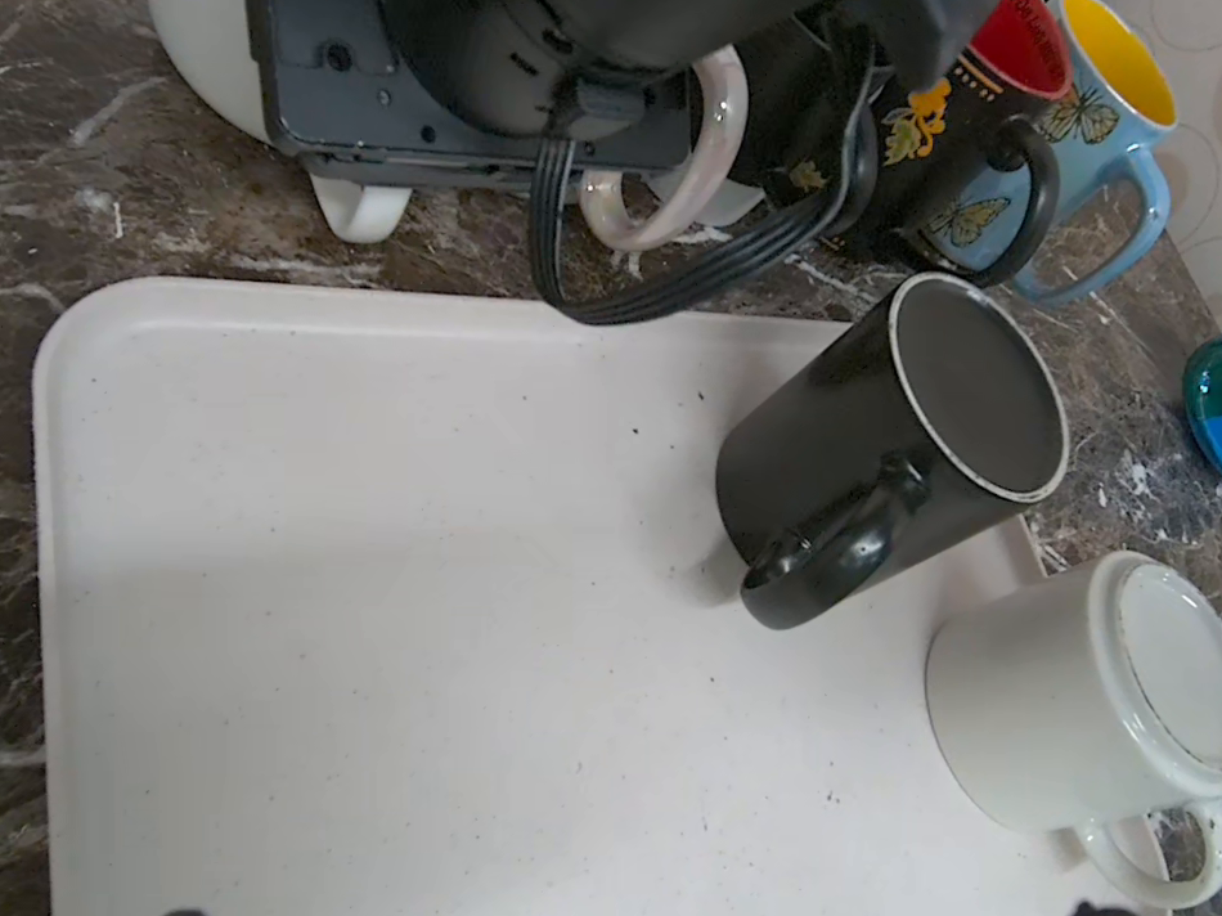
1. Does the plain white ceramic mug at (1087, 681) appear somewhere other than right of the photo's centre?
No
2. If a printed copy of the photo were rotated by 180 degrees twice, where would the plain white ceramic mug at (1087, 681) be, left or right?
Right
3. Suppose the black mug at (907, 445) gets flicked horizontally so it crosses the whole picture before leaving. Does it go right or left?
Left
